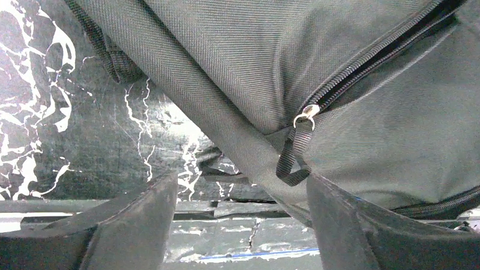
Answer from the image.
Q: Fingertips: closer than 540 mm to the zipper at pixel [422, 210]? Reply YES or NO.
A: YES.
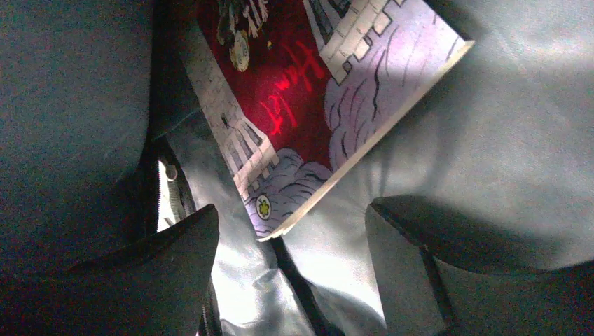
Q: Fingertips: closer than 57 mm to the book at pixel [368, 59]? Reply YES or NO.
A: NO.
